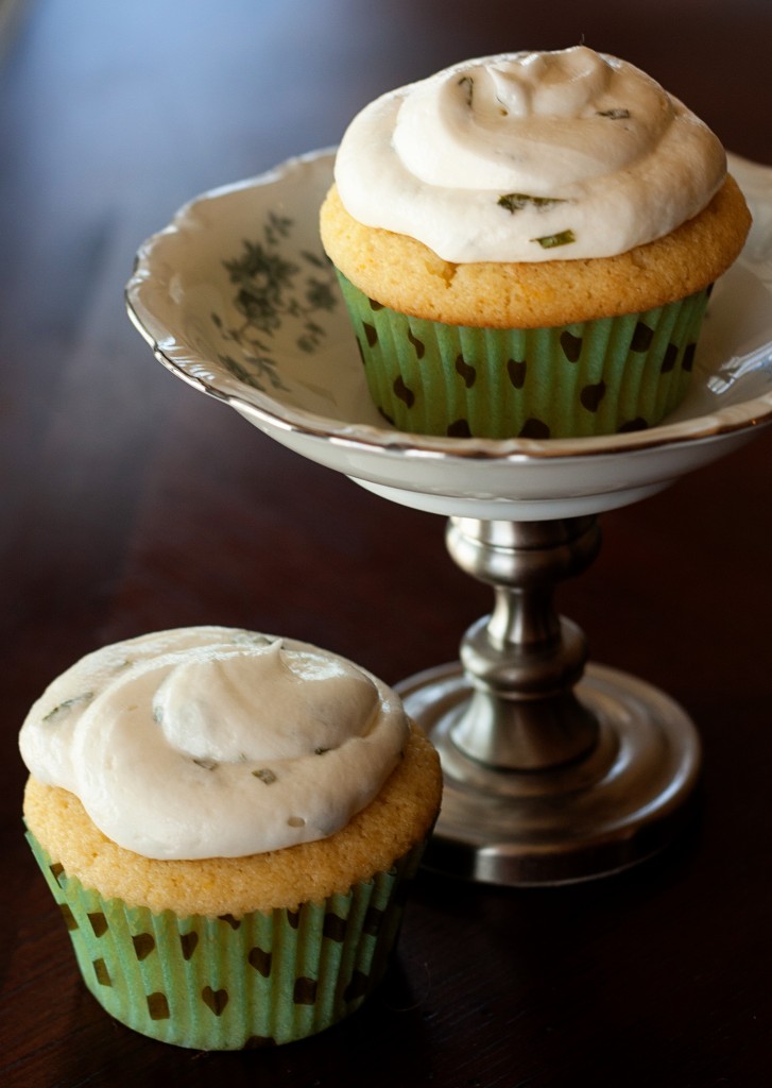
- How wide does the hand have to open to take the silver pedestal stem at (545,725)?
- It's about 4.5 centimetres across.
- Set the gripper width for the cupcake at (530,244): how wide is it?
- That'd be about 6.6 centimetres.
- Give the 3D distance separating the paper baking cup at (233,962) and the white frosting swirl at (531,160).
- Estimated: 13.9 centimetres.
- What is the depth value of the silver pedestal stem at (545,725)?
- Roughly 44.6 centimetres.
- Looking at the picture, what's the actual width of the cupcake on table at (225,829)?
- Looks like 7.0 centimetres.
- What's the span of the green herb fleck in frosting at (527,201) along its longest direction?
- around 1.1 centimetres
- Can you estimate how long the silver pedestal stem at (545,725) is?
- I'd guess 7.0 centimetres.
